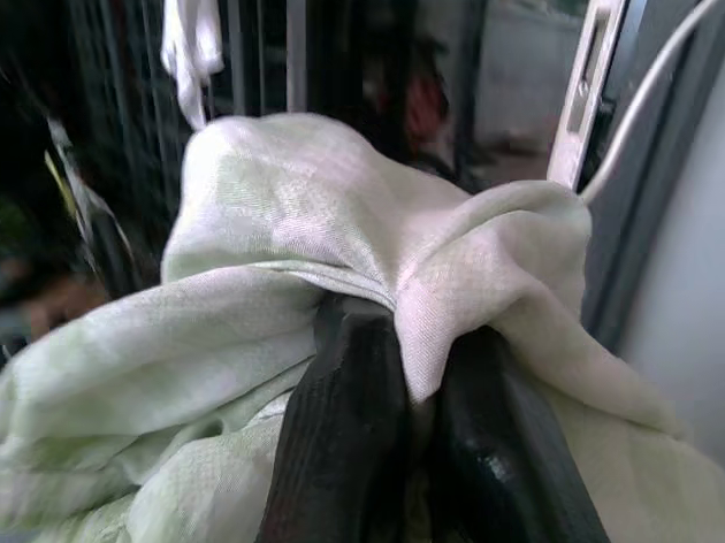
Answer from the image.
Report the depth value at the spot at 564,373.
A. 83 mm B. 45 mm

A

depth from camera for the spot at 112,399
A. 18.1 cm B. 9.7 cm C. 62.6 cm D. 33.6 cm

B

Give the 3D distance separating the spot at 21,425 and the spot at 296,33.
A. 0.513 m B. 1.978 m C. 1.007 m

C

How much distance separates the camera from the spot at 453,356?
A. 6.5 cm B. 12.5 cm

A

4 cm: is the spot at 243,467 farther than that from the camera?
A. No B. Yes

B

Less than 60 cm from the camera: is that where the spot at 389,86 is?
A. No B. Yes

A

